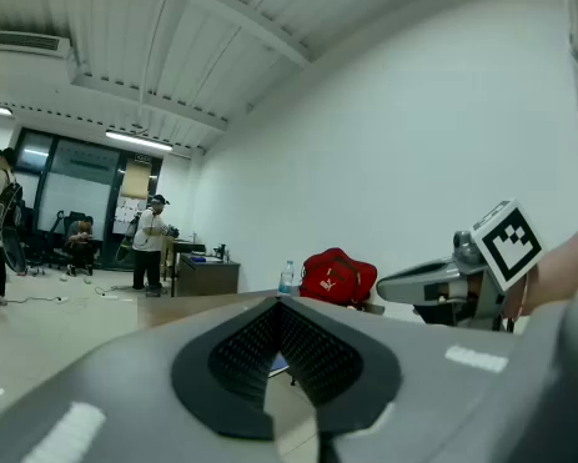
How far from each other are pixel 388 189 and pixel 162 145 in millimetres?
3384

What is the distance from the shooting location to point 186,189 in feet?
11.563

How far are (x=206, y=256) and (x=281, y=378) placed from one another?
154.9 cm

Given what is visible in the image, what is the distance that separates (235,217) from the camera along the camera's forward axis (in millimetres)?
2100

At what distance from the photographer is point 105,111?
193.3 centimetres

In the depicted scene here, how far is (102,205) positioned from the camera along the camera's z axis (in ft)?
8.763

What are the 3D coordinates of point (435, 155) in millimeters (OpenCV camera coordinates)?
(740, -357, 779)

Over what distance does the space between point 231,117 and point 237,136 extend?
1.924 feet

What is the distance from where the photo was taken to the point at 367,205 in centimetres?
104.3

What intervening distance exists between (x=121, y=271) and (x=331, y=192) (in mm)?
4038

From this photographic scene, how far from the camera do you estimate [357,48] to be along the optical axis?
1.057 m

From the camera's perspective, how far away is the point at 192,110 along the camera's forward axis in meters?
2.281

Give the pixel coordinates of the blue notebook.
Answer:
[276, 365]

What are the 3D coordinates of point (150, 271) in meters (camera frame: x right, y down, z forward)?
(-2.003, 0.638, 2.339)

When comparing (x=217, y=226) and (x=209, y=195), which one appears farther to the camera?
(x=209, y=195)

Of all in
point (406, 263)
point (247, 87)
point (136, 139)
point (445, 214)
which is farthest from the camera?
point (136, 139)

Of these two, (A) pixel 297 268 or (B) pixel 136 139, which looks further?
(B) pixel 136 139

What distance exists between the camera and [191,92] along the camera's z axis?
195.8 cm
